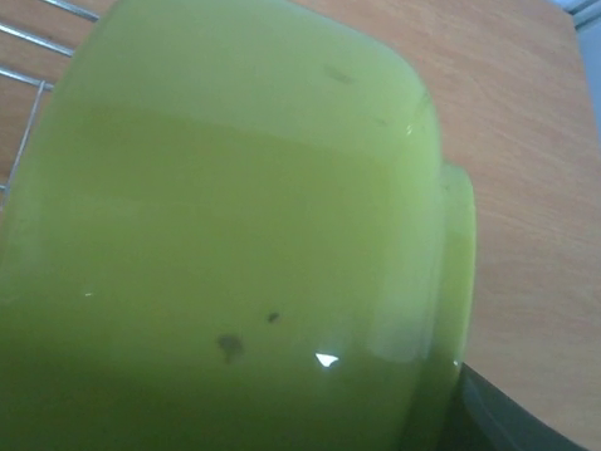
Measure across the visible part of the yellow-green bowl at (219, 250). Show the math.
Actual span ≈ 6.2 cm
Opposite edges: (2, 217), (474, 270)
Span in pixels = √((474 - 2)² + (270 - 217)²) = 475 px
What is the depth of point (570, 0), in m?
0.63
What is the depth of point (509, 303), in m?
0.40
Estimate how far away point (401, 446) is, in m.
0.07
